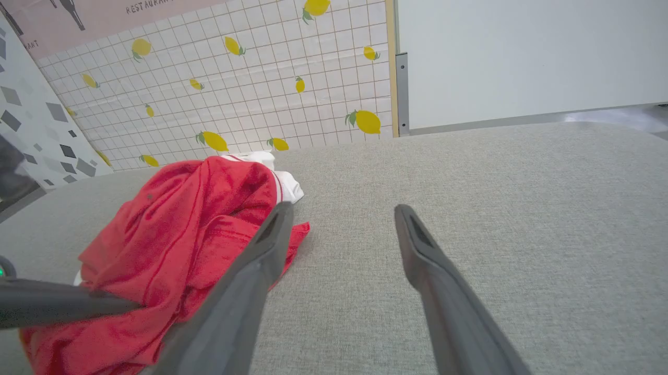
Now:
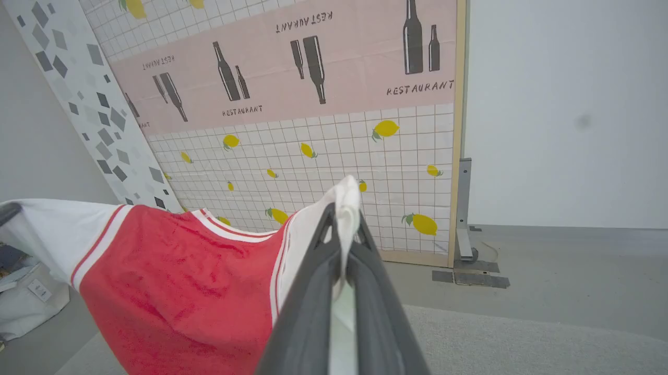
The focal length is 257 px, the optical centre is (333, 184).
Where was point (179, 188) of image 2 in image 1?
[88, 126]
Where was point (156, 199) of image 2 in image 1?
[63, 146]
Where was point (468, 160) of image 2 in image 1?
[405, 54]
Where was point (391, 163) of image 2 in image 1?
[326, 50]
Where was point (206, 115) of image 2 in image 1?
[107, 16]
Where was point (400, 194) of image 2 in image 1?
[340, 88]
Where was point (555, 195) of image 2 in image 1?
[484, 85]
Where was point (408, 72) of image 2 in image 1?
out of view
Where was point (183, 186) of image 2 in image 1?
[93, 122]
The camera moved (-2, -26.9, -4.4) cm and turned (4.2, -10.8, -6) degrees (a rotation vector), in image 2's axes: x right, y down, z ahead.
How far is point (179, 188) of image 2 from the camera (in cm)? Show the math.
Match in image 1: (88, 126)
Lens distortion: too large to triangulate
Estimated depth ≈ 123.3 cm
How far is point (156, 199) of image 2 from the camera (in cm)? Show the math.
Match in image 1: (63, 146)
Lens distortion: too large to triangulate
Estimated depth ≈ 133.9 cm
